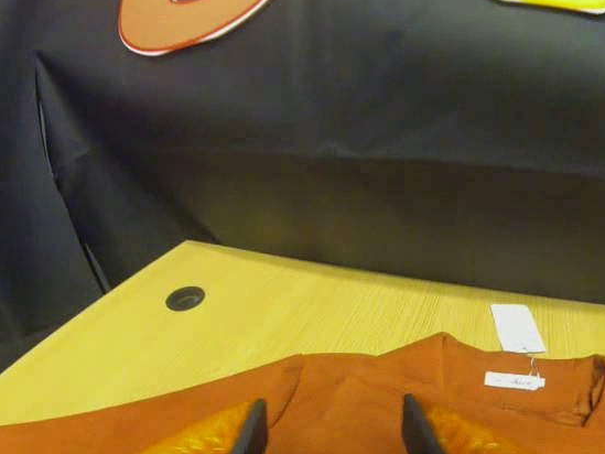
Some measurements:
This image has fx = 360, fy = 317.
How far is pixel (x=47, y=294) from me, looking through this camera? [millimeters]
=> 562
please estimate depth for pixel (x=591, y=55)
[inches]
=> 7.2
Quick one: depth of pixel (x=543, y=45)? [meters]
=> 0.202
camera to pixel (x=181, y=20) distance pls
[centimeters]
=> 33.1
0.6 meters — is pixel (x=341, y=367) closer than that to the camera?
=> Yes
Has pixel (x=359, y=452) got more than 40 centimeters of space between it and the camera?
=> No
